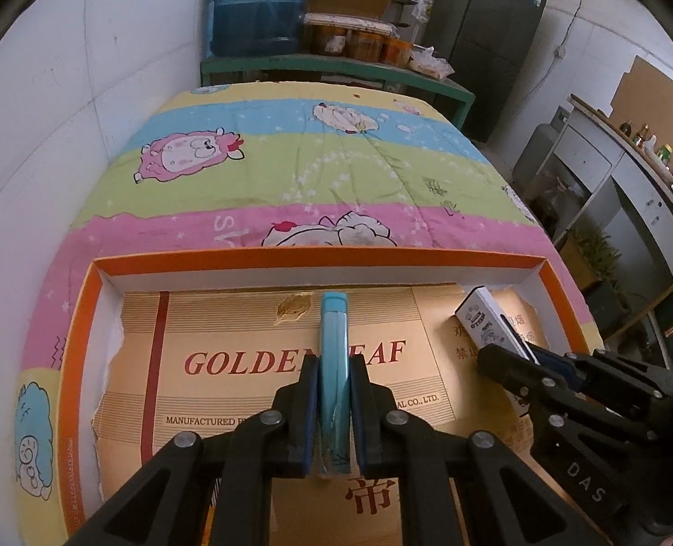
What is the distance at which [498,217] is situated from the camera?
25.2 cm

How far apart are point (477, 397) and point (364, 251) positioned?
0.101 meters

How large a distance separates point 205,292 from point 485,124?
2.232 meters

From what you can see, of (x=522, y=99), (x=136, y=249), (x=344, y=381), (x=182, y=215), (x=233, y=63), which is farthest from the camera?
(x=522, y=99)

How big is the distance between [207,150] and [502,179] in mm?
364

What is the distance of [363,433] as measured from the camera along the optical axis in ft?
0.236

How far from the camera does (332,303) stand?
12.8cm

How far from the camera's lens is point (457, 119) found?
767 mm

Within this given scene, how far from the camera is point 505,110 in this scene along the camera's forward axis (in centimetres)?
154.7

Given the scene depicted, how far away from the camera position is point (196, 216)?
0.181 m

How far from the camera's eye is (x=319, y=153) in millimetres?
256

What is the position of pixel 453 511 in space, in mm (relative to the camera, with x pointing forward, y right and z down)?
(39, 25, 50)

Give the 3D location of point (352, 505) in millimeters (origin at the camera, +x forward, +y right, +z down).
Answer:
(88, 7, 97)

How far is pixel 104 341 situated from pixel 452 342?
0.195 m

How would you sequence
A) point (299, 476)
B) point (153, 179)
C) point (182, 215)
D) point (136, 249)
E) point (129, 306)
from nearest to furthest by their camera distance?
point (299, 476) → point (129, 306) → point (136, 249) → point (182, 215) → point (153, 179)

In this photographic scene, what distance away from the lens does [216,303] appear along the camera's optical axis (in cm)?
14.0

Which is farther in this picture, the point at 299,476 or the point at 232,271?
the point at 232,271

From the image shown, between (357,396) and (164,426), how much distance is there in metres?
0.088

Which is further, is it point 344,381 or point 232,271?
point 232,271

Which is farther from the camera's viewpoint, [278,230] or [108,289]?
[278,230]

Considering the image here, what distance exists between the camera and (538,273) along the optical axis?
176 mm

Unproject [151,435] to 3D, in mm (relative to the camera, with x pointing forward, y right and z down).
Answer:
(88, -82, 70)

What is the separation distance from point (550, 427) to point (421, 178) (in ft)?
0.810
